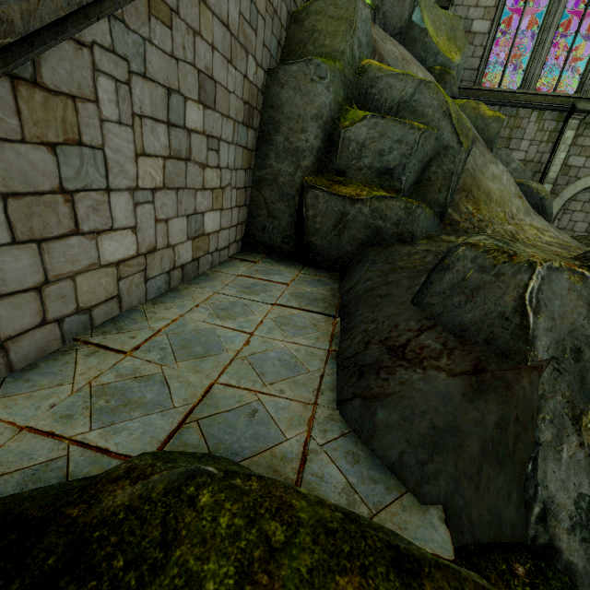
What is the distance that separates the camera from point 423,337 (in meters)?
2.48

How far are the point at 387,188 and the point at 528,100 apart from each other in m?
12.0

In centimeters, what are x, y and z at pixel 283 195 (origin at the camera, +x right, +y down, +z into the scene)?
(-23, -194, 577)

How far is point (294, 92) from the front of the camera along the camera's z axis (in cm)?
542

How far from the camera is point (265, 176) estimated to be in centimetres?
575

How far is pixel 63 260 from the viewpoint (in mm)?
2324

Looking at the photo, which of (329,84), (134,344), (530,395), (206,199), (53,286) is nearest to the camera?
(530,395)

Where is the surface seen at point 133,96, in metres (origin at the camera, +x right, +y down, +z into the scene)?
(-1.47, -1.80, 2.68)

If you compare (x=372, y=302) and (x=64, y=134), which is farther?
(x=372, y=302)

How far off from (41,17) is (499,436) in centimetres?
372

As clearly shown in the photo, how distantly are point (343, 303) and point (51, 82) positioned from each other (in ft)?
11.2

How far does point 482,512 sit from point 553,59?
44.0 meters

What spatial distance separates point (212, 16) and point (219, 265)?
3.21 meters

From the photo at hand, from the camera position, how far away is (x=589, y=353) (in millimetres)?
1958

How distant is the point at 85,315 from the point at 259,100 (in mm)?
4818

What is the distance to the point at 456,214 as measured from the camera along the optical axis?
21.4 feet

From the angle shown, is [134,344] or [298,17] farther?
[298,17]

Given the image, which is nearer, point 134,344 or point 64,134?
point 64,134

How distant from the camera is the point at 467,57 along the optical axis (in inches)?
495

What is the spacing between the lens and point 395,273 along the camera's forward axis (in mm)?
3963

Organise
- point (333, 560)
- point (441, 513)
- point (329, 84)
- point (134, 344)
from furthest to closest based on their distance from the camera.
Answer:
1. point (329, 84)
2. point (134, 344)
3. point (441, 513)
4. point (333, 560)

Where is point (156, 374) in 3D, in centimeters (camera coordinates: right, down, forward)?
(-107, 62, 228)

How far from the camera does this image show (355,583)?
0.63m
